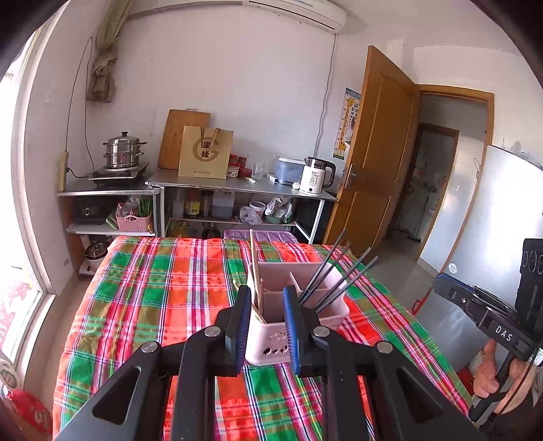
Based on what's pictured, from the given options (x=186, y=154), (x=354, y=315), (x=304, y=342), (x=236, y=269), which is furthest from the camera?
(x=186, y=154)

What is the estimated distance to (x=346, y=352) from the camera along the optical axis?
0.211 ft

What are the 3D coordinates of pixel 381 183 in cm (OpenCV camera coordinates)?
(92.5, -44.4, 150.4)

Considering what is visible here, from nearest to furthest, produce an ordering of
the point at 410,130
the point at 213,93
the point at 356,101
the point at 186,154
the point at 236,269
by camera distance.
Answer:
the point at 236,269
the point at 186,154
the point at 213,93
the point at 410,130
the point at 356,101

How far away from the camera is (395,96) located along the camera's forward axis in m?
1.138

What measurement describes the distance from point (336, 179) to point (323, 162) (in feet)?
1.597

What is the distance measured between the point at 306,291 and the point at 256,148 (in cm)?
143.2

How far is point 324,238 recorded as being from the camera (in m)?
1.562

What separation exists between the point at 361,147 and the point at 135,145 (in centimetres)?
147.9

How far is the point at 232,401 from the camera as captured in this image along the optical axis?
22.6 cm

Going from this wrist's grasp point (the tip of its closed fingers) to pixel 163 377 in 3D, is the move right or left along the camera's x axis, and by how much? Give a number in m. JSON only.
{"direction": "left", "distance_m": 0.041}

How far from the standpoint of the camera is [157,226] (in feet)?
3.637

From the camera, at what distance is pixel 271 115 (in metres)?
1.403

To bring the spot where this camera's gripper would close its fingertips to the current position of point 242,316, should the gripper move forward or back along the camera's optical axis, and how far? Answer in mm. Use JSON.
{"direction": "back", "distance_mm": 37}

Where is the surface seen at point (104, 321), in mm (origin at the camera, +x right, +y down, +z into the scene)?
(-299, 152, 269)

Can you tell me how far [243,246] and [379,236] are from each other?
169.8 centimetres

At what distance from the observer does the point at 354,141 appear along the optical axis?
3.969 feet

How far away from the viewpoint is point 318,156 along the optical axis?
65.96 inches

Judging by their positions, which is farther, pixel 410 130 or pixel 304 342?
pixel 410 130

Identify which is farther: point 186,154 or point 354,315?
point 186,154

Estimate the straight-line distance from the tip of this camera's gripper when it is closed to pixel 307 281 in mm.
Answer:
232

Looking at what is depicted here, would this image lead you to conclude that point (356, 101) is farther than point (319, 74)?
Yes

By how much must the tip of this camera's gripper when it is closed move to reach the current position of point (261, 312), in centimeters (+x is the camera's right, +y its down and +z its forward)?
(-1.0, 7.0, 14.6)

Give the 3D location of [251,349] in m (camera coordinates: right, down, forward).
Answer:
(-0.028, 0.175, 0.291)

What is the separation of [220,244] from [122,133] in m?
1.058

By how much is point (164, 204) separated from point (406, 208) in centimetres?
362.6

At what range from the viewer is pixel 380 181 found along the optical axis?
1.491 metres
